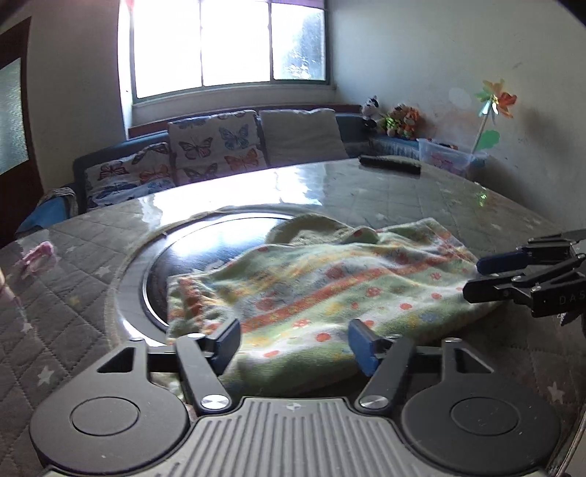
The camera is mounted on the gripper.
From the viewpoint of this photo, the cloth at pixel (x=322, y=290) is 8.6 inches away.
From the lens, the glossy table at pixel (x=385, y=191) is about 18.8 inches away.
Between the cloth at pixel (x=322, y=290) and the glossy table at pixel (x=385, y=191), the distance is 13.0 inches.
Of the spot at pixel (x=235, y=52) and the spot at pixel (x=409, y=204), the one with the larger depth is the spot at pixel (x=235, y=52).
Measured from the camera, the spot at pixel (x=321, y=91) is 99.9 inches away.
